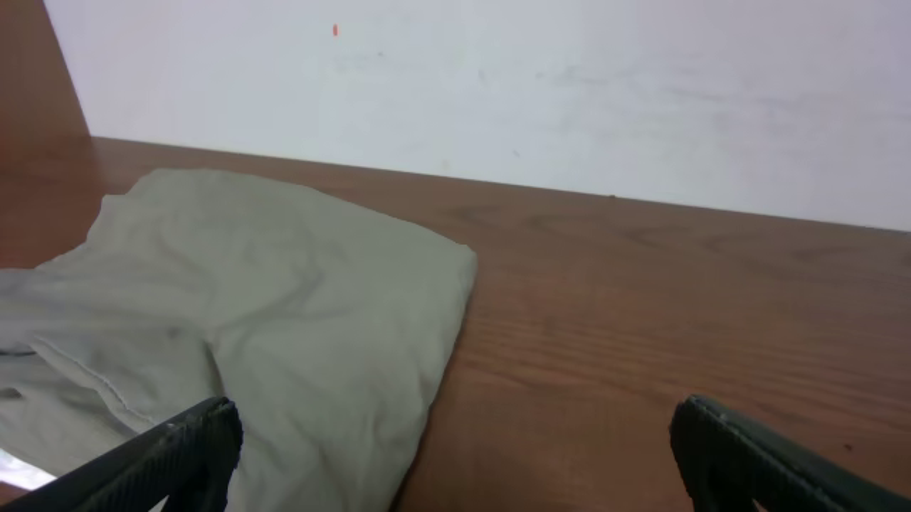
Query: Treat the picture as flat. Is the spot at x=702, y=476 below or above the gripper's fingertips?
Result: Below
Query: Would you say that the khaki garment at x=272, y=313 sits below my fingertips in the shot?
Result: No
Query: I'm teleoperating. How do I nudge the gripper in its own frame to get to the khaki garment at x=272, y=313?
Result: Left 11.5 cm; down 8.5 cm; forward 17.0 cm
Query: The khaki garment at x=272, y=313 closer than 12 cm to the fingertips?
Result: No
